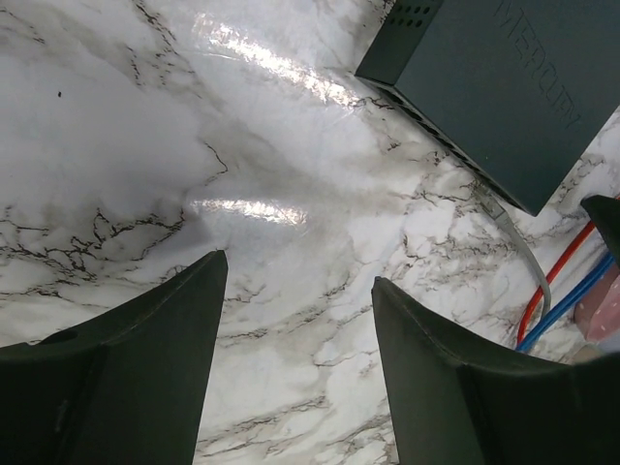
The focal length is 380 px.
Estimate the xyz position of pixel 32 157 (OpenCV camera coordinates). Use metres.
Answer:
(-0.085, -0.024, 0.114)

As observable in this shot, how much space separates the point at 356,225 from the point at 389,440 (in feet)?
0.87

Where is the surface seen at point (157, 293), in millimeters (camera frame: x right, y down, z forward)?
(-42, 15, 103)

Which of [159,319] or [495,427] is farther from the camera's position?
[159,319]

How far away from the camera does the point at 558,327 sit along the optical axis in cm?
45.6

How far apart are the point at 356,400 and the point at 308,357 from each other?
0.275 ft

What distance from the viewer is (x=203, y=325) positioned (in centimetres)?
12.5

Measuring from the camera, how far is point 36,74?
0.344 feet

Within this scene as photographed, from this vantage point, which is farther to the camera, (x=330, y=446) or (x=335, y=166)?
(x=330, y=446)

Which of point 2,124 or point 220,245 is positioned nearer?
point 2,124

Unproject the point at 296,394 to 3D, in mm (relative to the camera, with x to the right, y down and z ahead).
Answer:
(-10, 103, 246)

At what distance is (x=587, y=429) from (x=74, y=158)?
0.14 metres

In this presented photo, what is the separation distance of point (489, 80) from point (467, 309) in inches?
7.93

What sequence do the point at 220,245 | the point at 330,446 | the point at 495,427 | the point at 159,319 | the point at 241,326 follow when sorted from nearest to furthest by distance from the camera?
the point at 495,427 < the point at 159,319 < the point at 220,245 < the point at 241,326 < the point at 330,446

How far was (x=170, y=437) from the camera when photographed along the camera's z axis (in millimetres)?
95

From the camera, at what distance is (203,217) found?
15.2 cm

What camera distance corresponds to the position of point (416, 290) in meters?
0.26

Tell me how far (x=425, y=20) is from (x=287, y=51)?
50 mm

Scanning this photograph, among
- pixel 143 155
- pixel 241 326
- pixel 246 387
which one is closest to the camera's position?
pixel 143 155

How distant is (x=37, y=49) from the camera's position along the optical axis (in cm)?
10.3

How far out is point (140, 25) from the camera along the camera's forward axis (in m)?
0.11

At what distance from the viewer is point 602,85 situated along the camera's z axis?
203 millimetres

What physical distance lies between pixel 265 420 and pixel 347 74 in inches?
8.26
